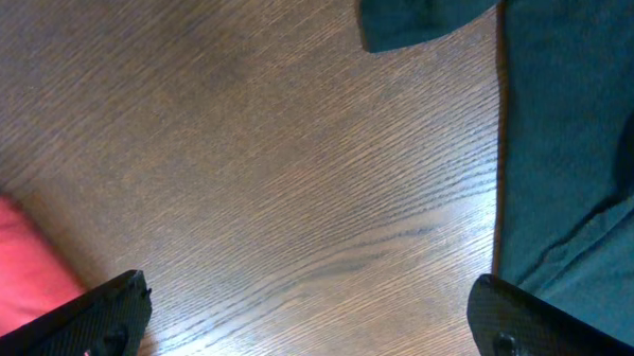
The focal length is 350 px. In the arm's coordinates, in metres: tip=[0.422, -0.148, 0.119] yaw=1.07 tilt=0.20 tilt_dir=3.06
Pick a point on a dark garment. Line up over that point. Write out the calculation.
Dark garment: at (577, 219)
Spot straight below the gripper: (326, 171)
Offset right in the picture ≈ 0.153 m
Offset up in the picture ≈ -0.026 m
Picture right, in the arm's axes = (cos(yaw), sin(yaw)) = (cos(1.07), sin(1.07)) = (0.480, 0.877)
Picture up, in the arm's axes = (-sin(yaw), cos(yaw)) = (-0.877, 0.480)
Move = offset right × picture right + offset up × picture up = 0.153 × (0.480, 0.877) + (-0.026) × (-0.877, 0.480) = (0.096, 0.122) m
New position = tip + move = (0.422, -0.148) + (0.096, 0.122) = (0.518, -0.026) m
Length of the move = √(0.096² + 0.122²) = 0.155 m
Lined up already (within 0.02 m)? 0.155 ≥ 0.02, so no
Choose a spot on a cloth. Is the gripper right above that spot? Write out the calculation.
Cloth: at (25, 283)
Spot straight below the gripper: (326, 171)
Offset right in the picture ≈ -0.229 m
Offset up in the picture ≈ -0.096 m
Picture right, in the arm's axes = (cos(yaw), sin(yaw)) = (cos(1.07), sin(1.07)) = (0.480, 0.877)
Picture up, in the arm's axes = (-sin(yaw), cos(yaw)) = (-0.877, 0.480)
Move = offset right × picture right + offset up × picture up = -0.229 × (0.480, 0.877) + (-0.096) × (-0.877, 0.480) = (-0.026, -0.247) m
New position = tip + move = (0.422, -0.148) + (-0.026, -0.247) = (0.396, -0.395) m
Length of the move = √((-0.026)² + (-0.247)²) = 0.248 m
Lined up (within 0.02 m)? 0.248 ≥ 0.02, so no
